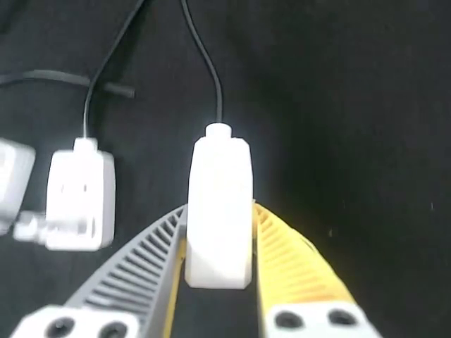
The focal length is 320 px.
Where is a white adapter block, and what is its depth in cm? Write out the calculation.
Pixel: (82, 181)
Edges: (76, 249), (81, 138)
Size in pixels = √((81 − 76)² + (249 − 138)²) = 111 px
Real size ≈ 5.8 cm
Depth = focal length × real size / size in pixels = 320 × 5.8 / 111 = 16.7 cm
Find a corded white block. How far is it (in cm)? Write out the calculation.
Pixel: (218, 260)
Edges: (217, 288), (221, 123)
Size in pixels = √((221 − 217)² + (288 − 123)²) = 165 px
Real size ≈ 6.1 cm
Depth = focal length × real size / size in pixels = 320 × 6.1 / 165 = 11.8 cm
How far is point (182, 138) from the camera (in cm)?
18.3
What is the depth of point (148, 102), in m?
0.18
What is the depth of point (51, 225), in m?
0.16
